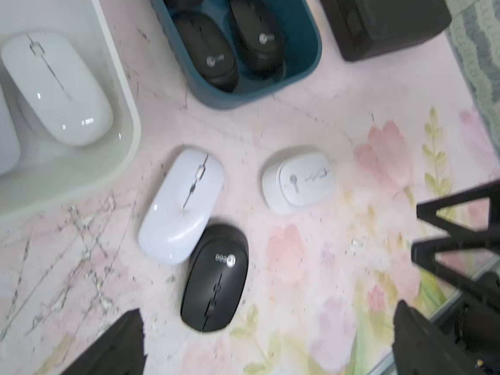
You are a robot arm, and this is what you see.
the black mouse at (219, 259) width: 5.6 centimetres
